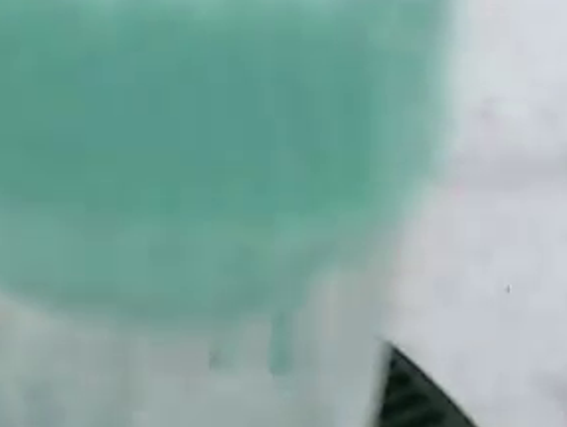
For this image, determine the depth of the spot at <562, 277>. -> 11.2 in.
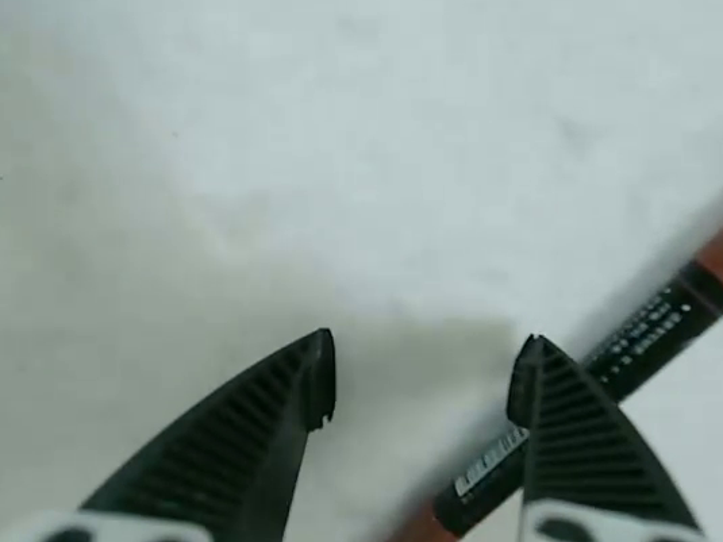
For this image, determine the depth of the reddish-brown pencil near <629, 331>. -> 5.1 in.
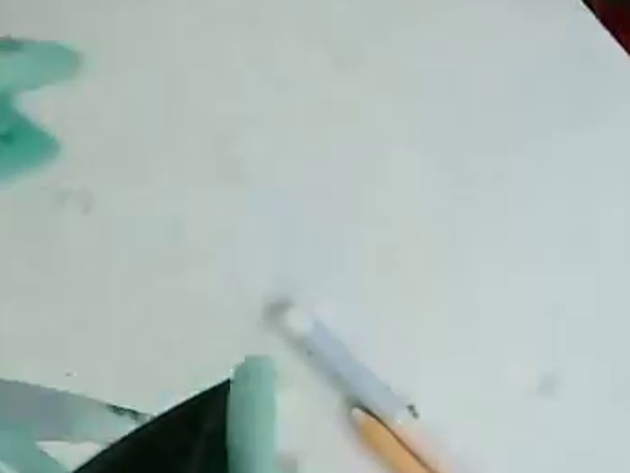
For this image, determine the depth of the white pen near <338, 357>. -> 14.0 in.
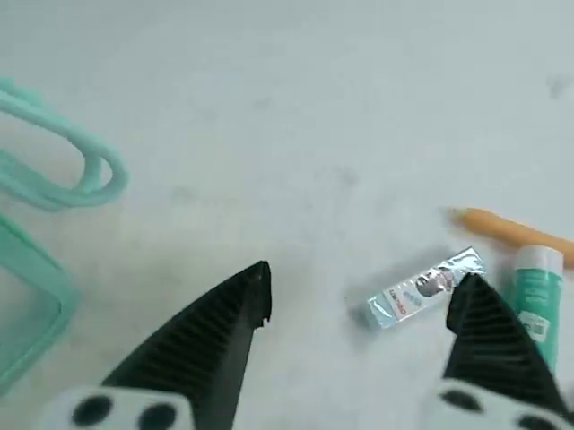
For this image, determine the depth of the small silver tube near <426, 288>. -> 7.8 in.
